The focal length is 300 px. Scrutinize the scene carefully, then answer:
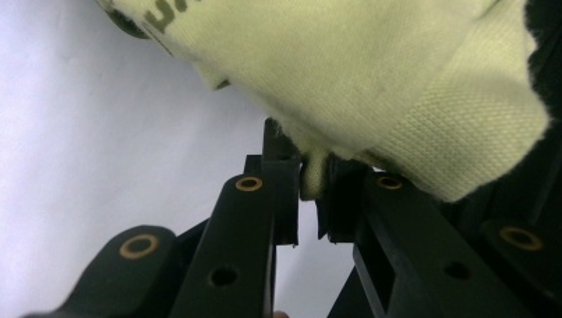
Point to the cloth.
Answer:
(381, 67)

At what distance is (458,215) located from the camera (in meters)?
0.17

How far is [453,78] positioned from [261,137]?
0.08 m

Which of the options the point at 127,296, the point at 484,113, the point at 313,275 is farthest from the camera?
the point at 313,275

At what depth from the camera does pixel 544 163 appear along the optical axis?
6.22 inches

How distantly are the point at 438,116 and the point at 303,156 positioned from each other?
0.04m

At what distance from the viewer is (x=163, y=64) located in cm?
11.5

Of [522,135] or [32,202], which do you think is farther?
[32,202]

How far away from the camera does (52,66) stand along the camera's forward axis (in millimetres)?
110

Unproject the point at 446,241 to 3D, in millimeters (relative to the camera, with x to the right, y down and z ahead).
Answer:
(33, 17, 60)

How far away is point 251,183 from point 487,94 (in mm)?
62

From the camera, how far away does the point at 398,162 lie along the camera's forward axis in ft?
0.26

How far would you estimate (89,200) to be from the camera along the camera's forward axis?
0.12m

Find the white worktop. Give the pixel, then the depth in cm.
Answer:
[95, 165], 12.1 cm

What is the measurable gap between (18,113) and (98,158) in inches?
1.20

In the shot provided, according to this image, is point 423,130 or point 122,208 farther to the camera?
point 122,208

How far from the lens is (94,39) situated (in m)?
0.11

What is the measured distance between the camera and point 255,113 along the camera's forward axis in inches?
4.92

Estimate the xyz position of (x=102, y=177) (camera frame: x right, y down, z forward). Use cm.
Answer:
(-7.2, 0.8, 12.3)
